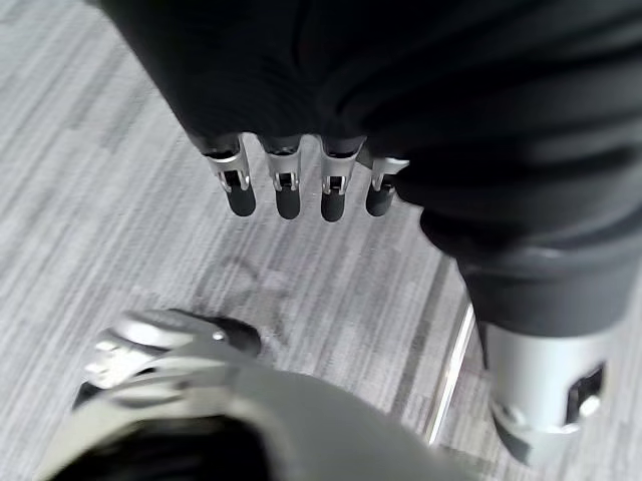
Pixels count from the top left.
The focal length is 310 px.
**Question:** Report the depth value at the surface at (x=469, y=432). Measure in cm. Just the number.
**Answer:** 73.9

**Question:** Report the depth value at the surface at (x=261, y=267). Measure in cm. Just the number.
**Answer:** 61.6

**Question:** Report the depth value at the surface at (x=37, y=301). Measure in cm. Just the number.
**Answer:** 50.2

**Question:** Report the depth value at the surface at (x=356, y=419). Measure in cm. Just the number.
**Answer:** 17.7

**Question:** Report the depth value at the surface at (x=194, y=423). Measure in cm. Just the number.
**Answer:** 18.8

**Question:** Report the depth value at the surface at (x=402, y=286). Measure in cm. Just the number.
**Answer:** 71.2

